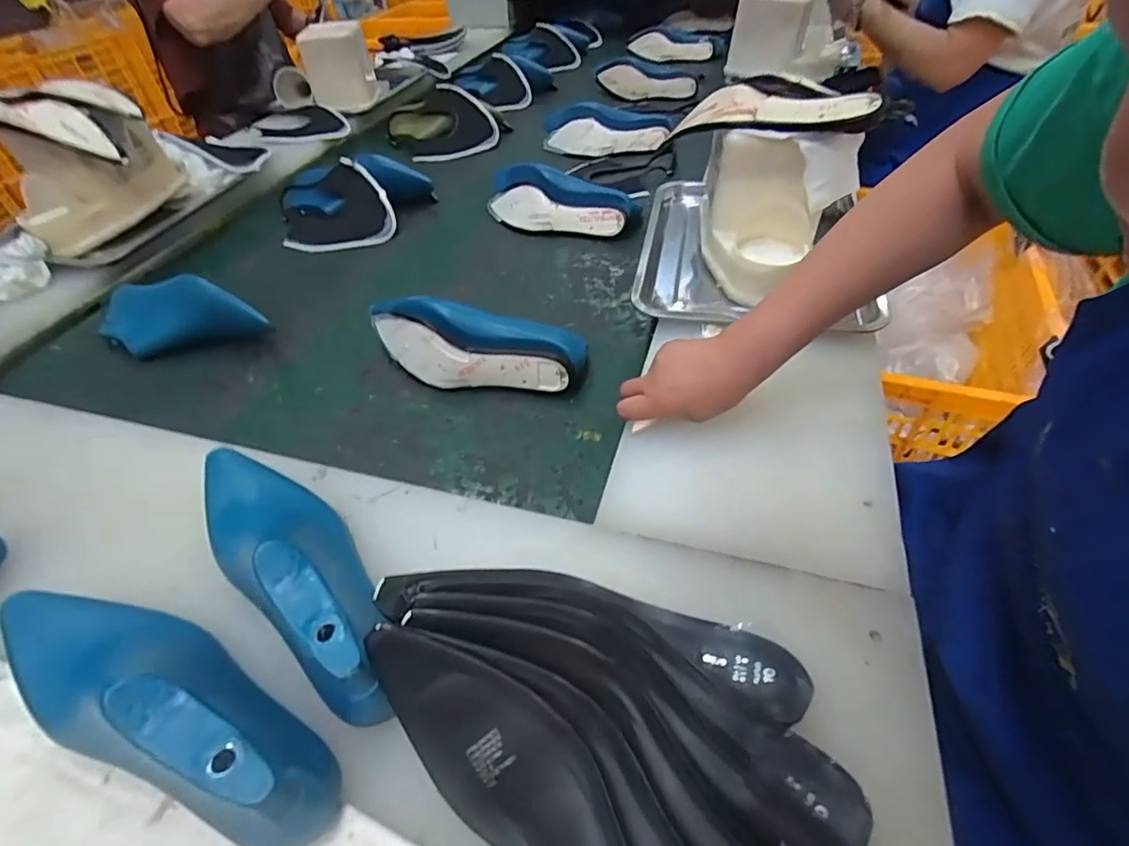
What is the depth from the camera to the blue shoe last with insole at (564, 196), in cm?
94.5
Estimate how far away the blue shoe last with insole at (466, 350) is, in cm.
65.5
